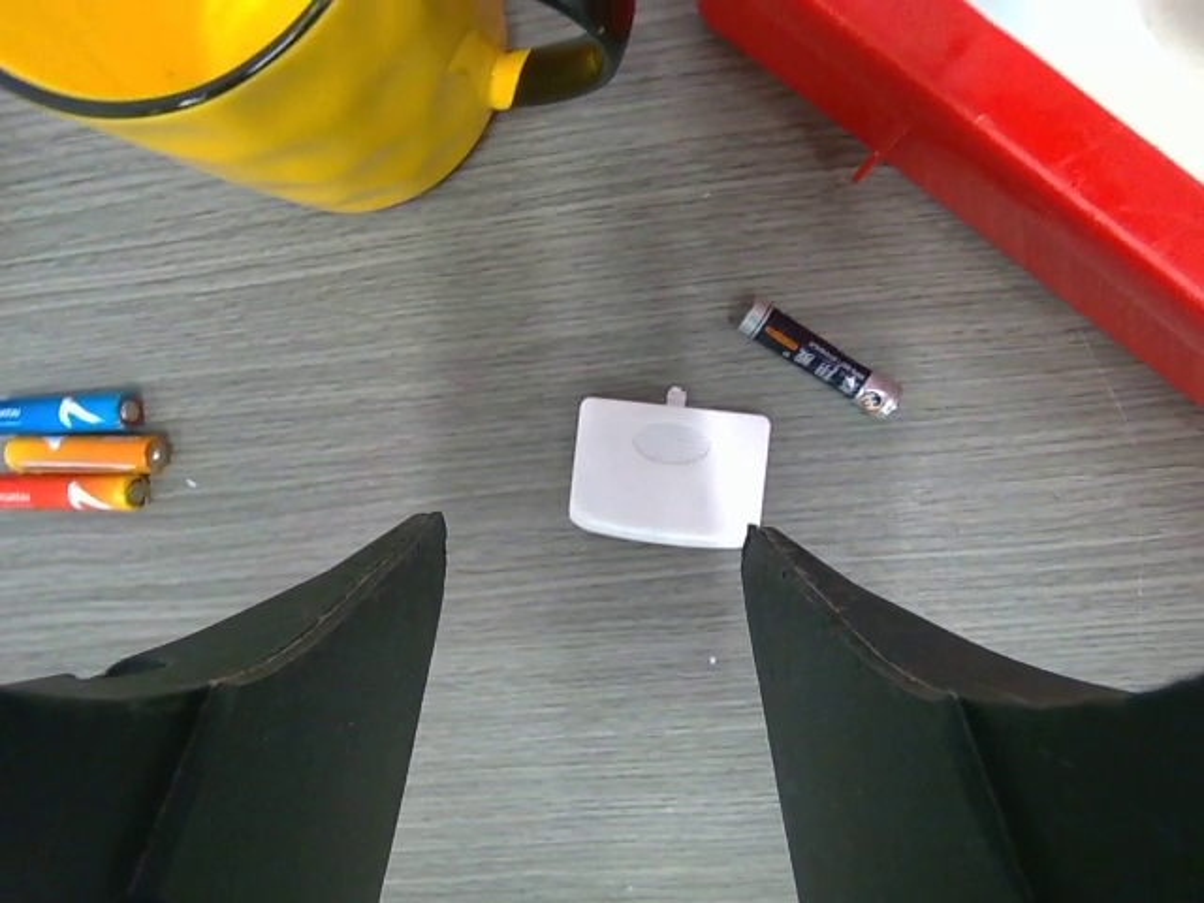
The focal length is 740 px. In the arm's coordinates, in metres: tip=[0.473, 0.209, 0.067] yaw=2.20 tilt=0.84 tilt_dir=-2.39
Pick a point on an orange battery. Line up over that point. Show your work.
Orange battery: pixel (27, 452)
Going straight down, the gripper lands at: (613, 515)
Error right in the picture ≈ -0.160 m
Error up in the picture ≈ 0.014 m
Picture right, in the arm's axes = (cos(yaw), sin(yaw)) = (cos(2.20), sin(2.20)) = (-0.589, 0.808)
Picture up, in the arm's axes = (-sin(yaw), cos(yaw)) = (-0.808, -0.589)
Move = error right · picture right + error up · picture up = -0.160 · (-0.589, 0.808) + 0.014 · (-0.808, -0.589) = (0.083, -0.138) m
New position = tip + move = (0.473, 0.209) + (0.083, -0.138) = (0.556, 0.071) m
Length of the move = √(0.083² + (-0.138)²) = 0.161 m
Lined up already (within 0.02 m)? 0.161 ≥ 0.02, so no
